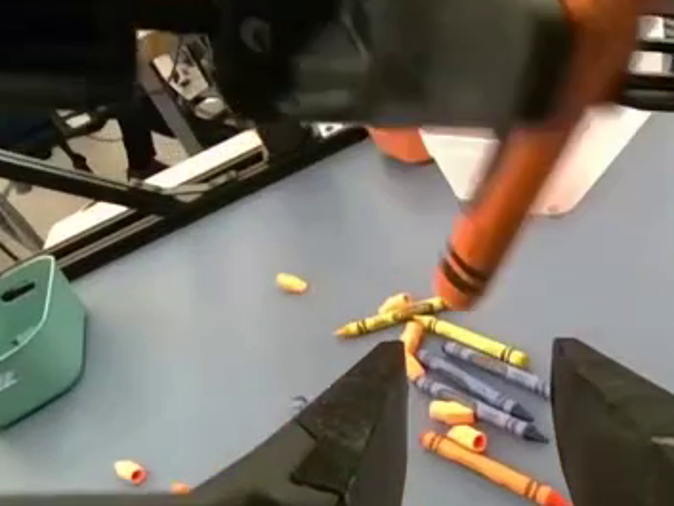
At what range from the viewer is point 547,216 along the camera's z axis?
437 mm

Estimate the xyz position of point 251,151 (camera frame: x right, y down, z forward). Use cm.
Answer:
(-9.5, -11.6, 73.5)

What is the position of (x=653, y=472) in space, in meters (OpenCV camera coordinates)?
(0.035, 0.025, 0.064)

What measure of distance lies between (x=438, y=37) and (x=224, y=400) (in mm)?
395

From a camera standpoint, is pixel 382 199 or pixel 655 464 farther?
pixel 382 199

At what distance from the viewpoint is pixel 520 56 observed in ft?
0.210

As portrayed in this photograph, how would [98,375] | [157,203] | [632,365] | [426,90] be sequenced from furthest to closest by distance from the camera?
[157,203] → [98,375] → [632,365] → [426,90]

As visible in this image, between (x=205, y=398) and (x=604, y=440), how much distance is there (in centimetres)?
40.2

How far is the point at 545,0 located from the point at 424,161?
52.2cm

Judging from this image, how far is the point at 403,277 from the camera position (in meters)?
0.458

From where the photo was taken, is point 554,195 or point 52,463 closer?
point 554,195

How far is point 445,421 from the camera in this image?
0.335 metres

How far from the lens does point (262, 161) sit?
69.5cm

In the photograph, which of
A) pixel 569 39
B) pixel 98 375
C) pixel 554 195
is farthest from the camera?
pixel 98 375

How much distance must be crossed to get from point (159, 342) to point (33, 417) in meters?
0.115

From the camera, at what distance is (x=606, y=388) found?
0.080m

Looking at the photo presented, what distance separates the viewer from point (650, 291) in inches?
13.46

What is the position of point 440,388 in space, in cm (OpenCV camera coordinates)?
(6.0, 7.8, 35.1)

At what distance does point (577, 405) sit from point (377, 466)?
0.033 m

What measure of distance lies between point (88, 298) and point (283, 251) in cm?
22.8

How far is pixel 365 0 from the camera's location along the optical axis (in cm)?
9.7

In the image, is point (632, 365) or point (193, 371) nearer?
point (632, 365)

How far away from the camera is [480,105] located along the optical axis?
0.073 m
